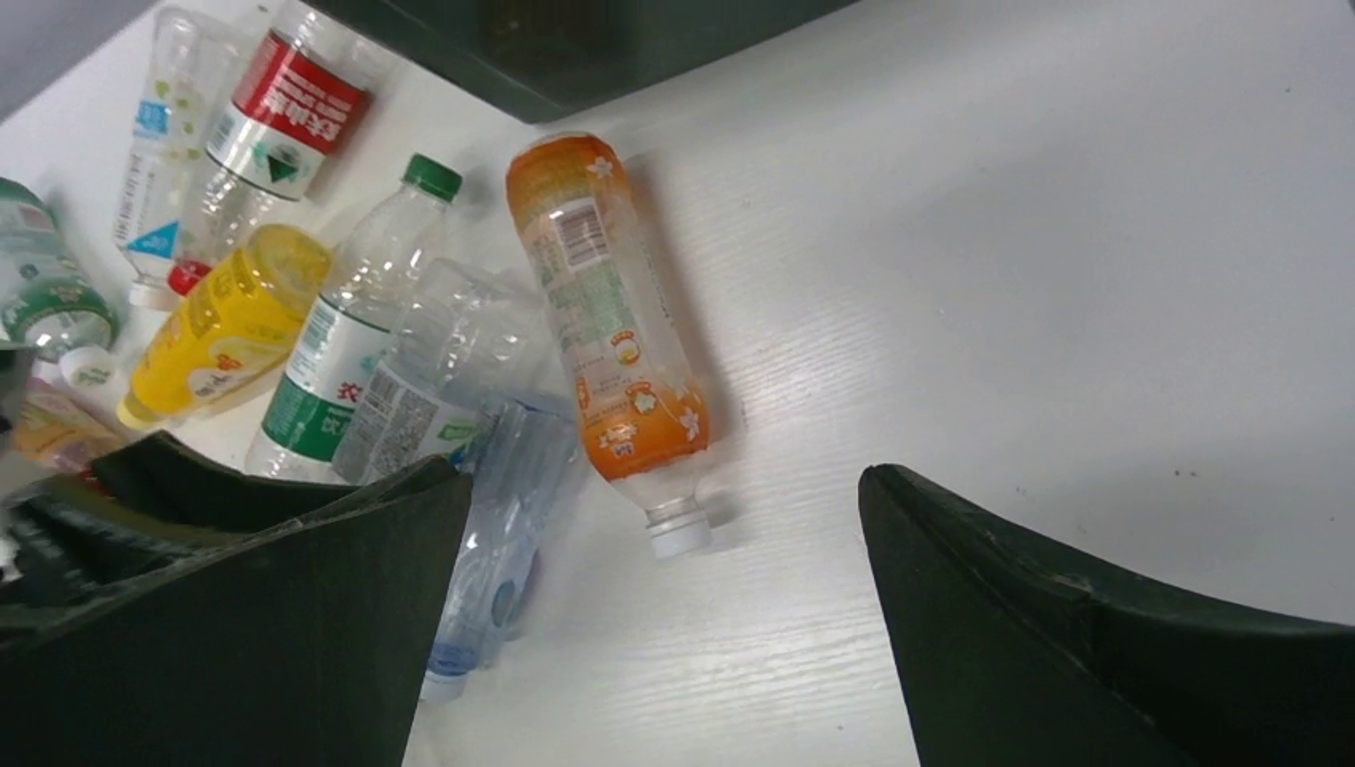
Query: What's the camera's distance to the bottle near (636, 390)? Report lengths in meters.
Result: The camera is 0.33 meters from the bottle near (636, 390).
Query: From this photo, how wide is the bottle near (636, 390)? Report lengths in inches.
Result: It's about 2 inches across.
